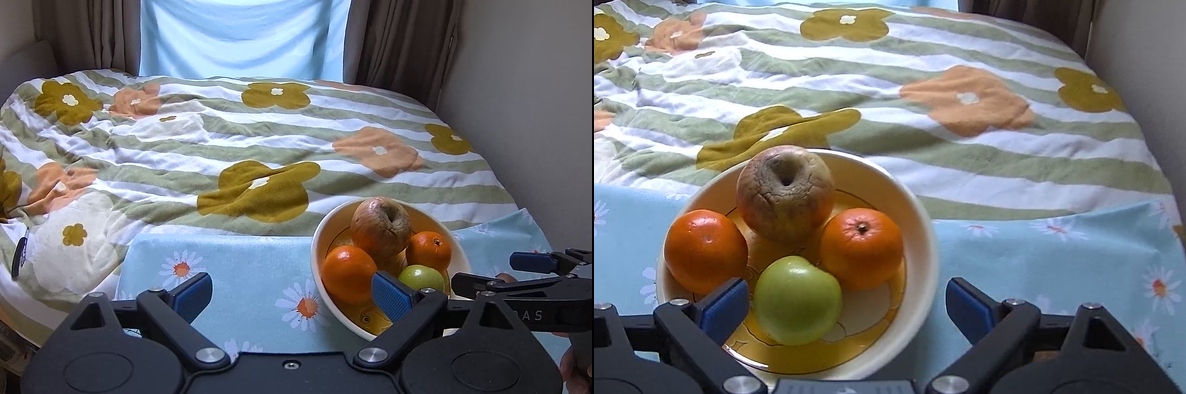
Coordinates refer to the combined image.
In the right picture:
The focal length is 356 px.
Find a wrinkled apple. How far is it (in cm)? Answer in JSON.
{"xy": [784, 200], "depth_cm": 23.0}
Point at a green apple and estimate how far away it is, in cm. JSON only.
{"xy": [797, 300], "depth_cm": 19.6}
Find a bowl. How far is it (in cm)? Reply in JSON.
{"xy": [924, 215], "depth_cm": 24.9}
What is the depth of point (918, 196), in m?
0.541
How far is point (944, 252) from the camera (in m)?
0.269
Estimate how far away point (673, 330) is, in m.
0.074
